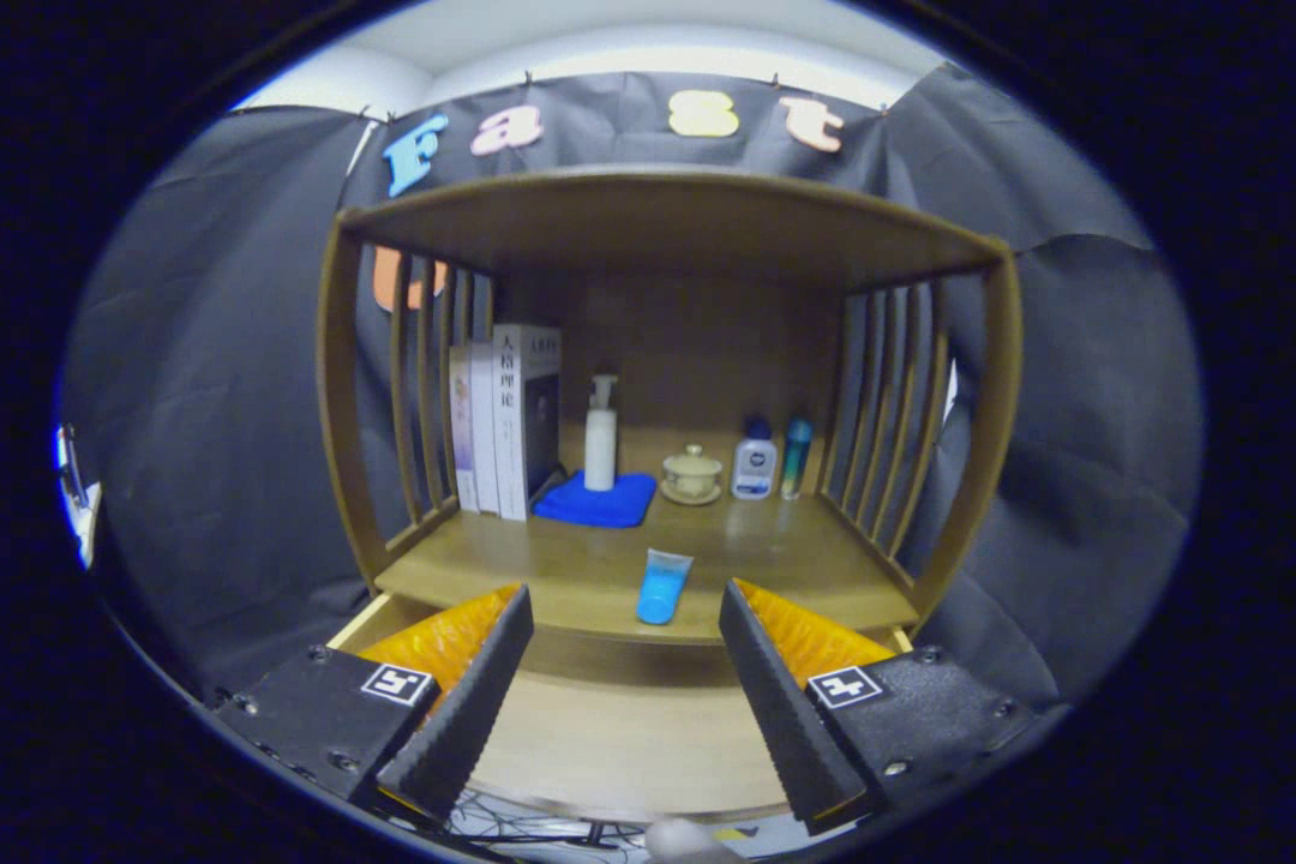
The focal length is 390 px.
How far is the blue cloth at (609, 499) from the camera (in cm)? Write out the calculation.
Actual size ≈ 14.1 cm
Opposite edges: (544, 497), (650, 501)
Size in the image = √((650 − 544)² + (501 − 497)²) = 106 px
Depth = focal length × actual size ÷ size in the image = 390 × 14.1 ÷ 106 = 51.9 cm
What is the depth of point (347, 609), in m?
0.885
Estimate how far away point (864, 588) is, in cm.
31.6
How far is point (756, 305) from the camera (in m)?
0.510
